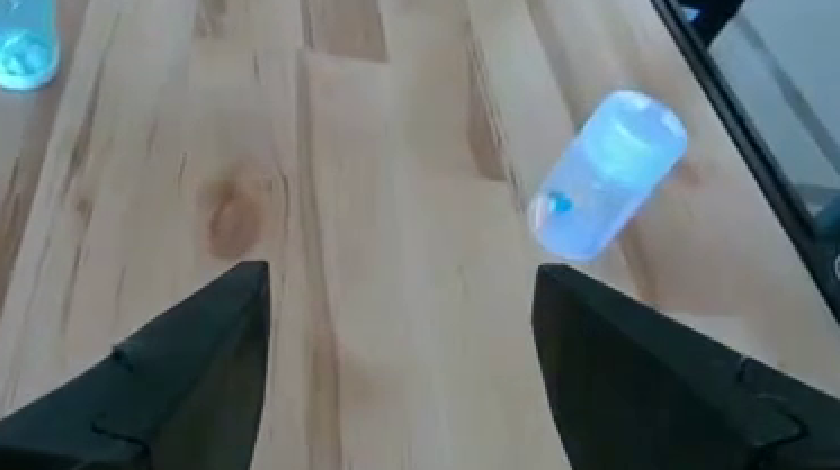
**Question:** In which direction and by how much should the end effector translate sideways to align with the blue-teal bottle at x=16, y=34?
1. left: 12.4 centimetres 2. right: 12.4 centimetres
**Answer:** 1.

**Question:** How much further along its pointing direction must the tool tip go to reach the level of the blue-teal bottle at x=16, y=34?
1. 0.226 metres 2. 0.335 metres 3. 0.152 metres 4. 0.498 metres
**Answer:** 3.

